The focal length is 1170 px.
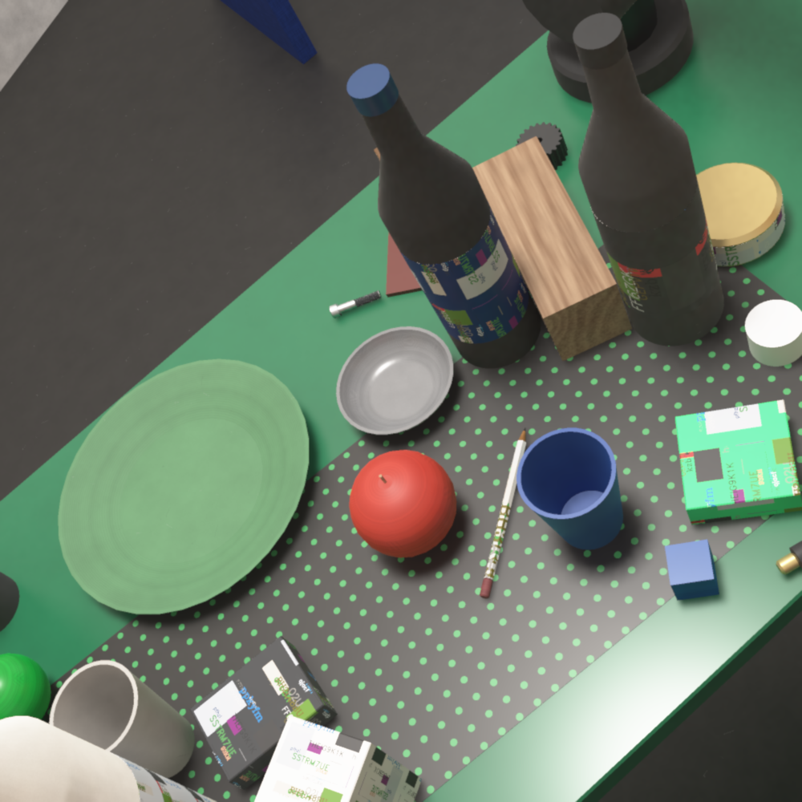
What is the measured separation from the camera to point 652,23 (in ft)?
3.480

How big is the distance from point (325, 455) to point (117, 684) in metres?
0.254

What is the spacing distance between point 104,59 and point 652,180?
8.199ft

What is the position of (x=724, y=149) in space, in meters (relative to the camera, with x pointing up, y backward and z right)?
(0.218, -1.015, 0.280)

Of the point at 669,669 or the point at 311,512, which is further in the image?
the point at 311,512

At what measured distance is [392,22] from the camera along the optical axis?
2.662 m

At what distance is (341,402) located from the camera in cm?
99.6

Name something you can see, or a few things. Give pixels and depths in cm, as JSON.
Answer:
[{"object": "can", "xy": [741, 211], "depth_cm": 93.4}, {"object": "bolt", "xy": [353, 304], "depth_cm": 106.4}]

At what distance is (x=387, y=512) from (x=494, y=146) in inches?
16.49

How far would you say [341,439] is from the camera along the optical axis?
3.298 feet

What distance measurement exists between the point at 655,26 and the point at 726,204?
224 millimetres

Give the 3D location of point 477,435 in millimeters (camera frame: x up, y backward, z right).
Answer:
(-28, -958, 63)

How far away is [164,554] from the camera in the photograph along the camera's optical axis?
1004mm

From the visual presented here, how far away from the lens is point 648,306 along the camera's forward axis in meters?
0.895

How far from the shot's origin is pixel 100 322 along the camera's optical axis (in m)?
2.507

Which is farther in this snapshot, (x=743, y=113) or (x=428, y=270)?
(x=743, y=113)

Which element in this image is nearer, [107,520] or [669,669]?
[669,669]

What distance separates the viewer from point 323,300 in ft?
3.582
